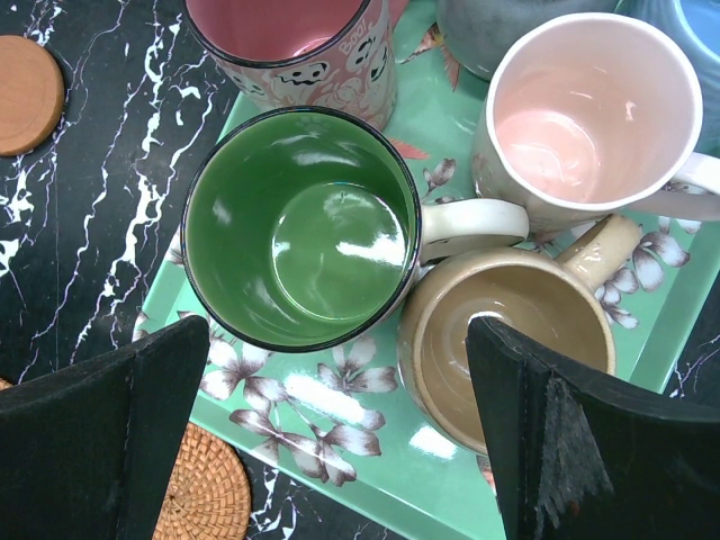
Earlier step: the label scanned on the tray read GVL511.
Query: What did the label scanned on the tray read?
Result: GVL511
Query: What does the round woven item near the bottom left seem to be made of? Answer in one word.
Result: Wicker
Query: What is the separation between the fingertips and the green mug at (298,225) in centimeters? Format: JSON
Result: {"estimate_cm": 14.4}
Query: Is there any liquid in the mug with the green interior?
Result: No, it's empty.
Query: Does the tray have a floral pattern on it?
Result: Yes, the tray is decorated with flowers.
